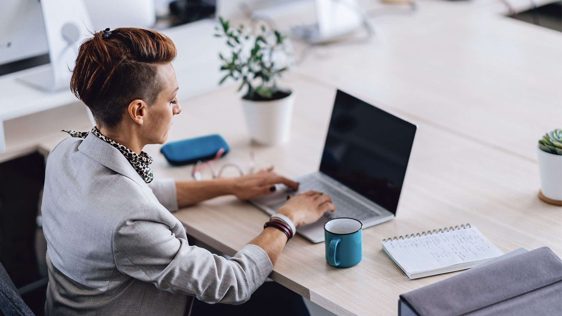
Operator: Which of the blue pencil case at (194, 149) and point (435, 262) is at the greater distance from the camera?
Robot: the blue pencil case at (194, 149)
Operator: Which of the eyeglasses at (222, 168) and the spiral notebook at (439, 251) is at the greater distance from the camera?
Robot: the eyeglasses
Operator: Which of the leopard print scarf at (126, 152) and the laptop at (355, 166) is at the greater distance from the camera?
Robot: the laptop
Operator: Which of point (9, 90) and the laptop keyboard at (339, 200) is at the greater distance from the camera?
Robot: point (9, 90)
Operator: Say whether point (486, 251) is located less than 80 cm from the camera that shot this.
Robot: no
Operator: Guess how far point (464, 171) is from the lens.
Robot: approximately 202.3 cm
